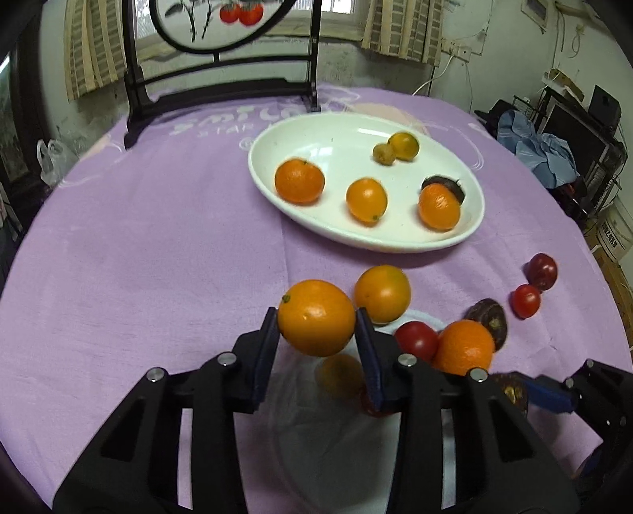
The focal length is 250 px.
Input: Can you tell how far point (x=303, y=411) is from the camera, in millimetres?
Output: The distance between the lens and point (x=303, y=411) is 123 mm.
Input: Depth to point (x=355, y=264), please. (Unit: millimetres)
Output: The depth of point (x=355, y=264) is 189 mm.
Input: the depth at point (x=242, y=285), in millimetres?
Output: In this image, the depth of point (x=242, y=285) is roughly 170 mm.
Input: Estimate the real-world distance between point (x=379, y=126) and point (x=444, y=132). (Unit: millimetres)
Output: The real-world distance between point (x=379, y=126) and point (x=444, y=132) is approximately 160 mm.
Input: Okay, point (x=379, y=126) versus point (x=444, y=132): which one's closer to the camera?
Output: Of point (x=379, y=126) and point (x=444, y=132), the one in front from the camera's view is point (x=379, y=126).
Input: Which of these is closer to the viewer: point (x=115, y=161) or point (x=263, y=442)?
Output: Measured from the camera, the closer of point (x=115, y=161) and point (x=263, y=442) is point (x=263, y=442).
